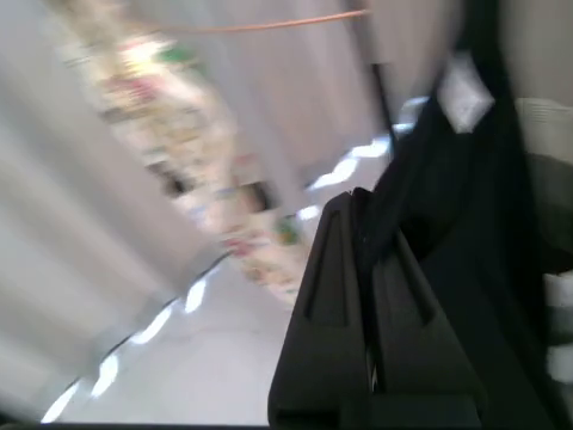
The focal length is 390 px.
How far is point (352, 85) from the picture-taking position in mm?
1487

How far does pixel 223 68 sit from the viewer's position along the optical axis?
1.171m

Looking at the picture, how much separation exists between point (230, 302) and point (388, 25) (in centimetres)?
117.2

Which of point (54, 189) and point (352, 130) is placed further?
point (352, 130)

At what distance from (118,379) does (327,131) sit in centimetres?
113.8

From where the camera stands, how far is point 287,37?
1256 mm

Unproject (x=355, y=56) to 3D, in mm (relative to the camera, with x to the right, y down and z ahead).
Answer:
(255, -585, 1427)

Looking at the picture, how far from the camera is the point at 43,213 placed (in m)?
1.066

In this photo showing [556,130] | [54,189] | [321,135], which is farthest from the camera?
[321,135]

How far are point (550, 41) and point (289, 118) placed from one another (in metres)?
0.922

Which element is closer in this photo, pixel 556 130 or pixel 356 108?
pixel 556 130

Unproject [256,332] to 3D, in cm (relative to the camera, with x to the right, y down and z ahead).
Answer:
(-9.5, 37.4, 123.6)

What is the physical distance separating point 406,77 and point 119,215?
1.227 m

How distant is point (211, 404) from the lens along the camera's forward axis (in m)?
1.126

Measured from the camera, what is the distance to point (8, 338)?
1.122m

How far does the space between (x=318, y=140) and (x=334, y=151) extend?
0.108 m

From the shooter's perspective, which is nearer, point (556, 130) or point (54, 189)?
point (556, 130)

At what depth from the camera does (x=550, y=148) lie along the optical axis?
2.910ft

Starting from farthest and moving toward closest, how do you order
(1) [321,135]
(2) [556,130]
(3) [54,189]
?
1. (1) [321,135]
2. (3) [54,189]
3. (2) [556,130]

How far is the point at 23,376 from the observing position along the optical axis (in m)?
1.197

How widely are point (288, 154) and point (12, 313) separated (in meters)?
0.958

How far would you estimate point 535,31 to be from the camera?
4.101 ft

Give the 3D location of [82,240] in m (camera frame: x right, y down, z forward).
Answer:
(-0.580, 0.075, 1.157)
